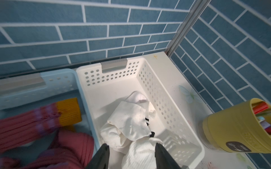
[INFO] remaining stroke from fingertips to the white basket at (x=158, y=90) (centimetres): 19.1
[INFO] the white basket at (x=158, y=90) L/R of the fingertips: right
